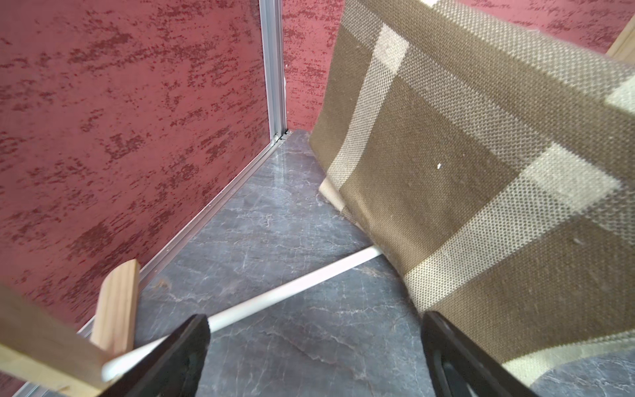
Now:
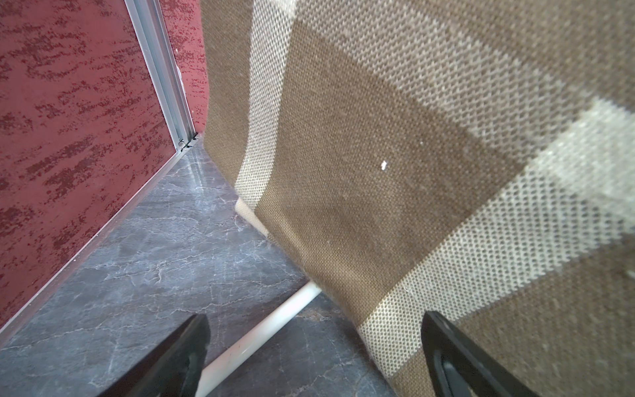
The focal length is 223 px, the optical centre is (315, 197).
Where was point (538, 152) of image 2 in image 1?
[526, 166]
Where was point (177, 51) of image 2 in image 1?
[286, 66]
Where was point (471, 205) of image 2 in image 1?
[490, 195]
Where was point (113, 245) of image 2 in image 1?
[239, 198]
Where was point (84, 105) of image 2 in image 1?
[230, 104]
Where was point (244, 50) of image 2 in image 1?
[357, 85]
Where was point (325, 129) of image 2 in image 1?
[404, 140]
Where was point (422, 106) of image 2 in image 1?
[466, 134]
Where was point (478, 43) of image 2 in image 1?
[498, 107]
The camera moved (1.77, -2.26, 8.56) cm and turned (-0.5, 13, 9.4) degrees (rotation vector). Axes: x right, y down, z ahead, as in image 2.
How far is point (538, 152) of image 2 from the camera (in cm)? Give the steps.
Same point in image 1: (526, 166)
Lens distortion: small
With the camera's turn undone = (526, 166) rotated by (0.5, -13, -9.4) degrees = (440, 144)
Shift in x = 440 - 538 = -98 px
Pixels from centre = 440 - 315 = 125 px
Depth = (focal length × move right - pixels from centre × move ahead) / shift = (223 × 1.77 - 125 × 8.56) / (-98) = (394.71 - 1070) / (-98) = -675.29 / (-98) = 6.9 cm
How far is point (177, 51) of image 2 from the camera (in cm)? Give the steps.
Same point in image 1: (286, 66)
Lens distortion: small, but non-square pixels can throw off triangulation
Estimated depth ≈ 38.0 cm
